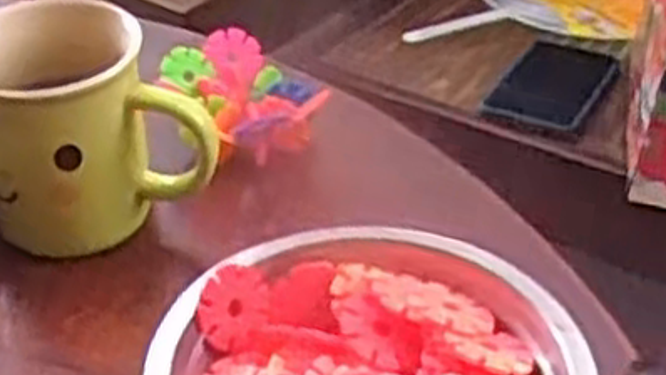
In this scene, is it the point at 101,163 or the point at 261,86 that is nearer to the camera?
the point at 101,163

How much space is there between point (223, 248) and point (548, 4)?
64.7 cm

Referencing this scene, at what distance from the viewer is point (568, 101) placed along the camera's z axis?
981 mm

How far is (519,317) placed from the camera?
422mm

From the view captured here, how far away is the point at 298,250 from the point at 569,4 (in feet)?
2.365

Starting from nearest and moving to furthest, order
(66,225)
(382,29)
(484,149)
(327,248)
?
1. (327,248)
2. (66,225)
3. (484,149)
4. (382,29)

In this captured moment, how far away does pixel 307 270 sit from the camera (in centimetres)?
43.7

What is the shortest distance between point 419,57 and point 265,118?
0.498 metres

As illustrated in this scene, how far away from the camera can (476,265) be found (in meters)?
0.438

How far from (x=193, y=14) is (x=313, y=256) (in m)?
0.694

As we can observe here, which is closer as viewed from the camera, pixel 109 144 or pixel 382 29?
pixel 109 144

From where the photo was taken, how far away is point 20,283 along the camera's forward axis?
486 mm

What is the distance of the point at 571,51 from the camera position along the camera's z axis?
1017 millimetres

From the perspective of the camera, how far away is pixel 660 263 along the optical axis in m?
0.840

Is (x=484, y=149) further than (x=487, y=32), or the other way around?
(x=487, y=32)

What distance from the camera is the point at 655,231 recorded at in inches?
32.40

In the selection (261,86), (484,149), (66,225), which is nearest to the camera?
(66,225)

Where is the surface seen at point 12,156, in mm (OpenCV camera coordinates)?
(-130, -13, 461)

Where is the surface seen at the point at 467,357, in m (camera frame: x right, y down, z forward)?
(0.046, 0.058, 0.401)

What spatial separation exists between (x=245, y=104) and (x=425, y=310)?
0.166 metres

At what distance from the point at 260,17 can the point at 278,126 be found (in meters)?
0.692

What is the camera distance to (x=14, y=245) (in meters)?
0.499

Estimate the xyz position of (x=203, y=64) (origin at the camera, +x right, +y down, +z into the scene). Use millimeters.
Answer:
(-63, -60, 555)
